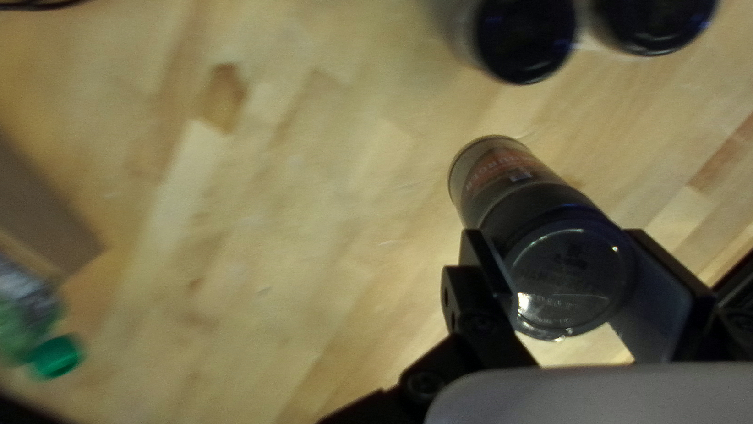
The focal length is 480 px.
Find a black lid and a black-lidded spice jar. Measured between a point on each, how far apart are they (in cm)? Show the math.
Black lid: pixel (525, 19), depth ~ 19.6 cm
Black-lidded spice jar: pixel (564, 248), depth ~ 13.9 cm
Offset across the image ~ 9.1 cm
Depth offset = 19.6 - 13.9 = 5.7 cm
Distance = sqrt(offset across the image**2 + depth offset**2) = sqrt(9.1**2 + 5.7**2) = 10.7 cm
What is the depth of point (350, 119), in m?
0.326
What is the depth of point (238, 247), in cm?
37.1
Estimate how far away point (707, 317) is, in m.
0.118
